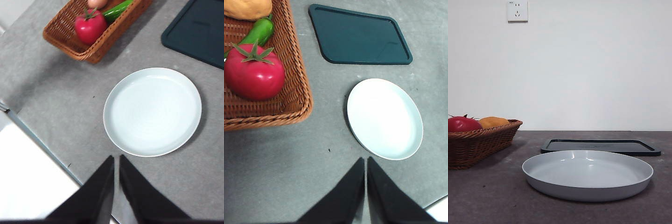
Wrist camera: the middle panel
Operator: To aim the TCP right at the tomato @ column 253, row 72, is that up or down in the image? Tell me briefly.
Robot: Up, in the camera frame.
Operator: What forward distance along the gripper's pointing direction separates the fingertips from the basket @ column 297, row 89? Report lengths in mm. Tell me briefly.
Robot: Around 217 millimetres forward.
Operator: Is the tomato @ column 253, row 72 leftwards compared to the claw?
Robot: yes
